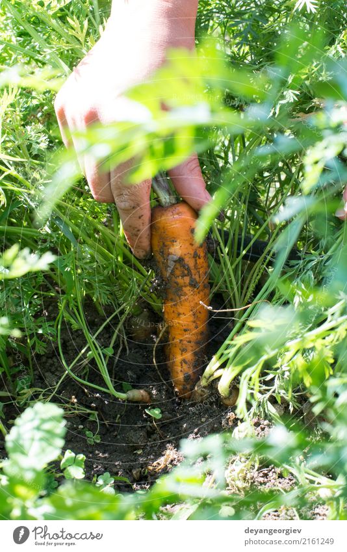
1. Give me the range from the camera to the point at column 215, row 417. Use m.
0.602 m
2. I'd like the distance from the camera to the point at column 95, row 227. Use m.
0.656 m
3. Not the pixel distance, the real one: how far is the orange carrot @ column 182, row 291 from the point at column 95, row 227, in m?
0.088 m
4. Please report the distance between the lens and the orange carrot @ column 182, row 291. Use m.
0.634 m
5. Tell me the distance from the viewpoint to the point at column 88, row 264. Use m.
0.623 m
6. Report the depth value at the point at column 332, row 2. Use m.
0.615 m
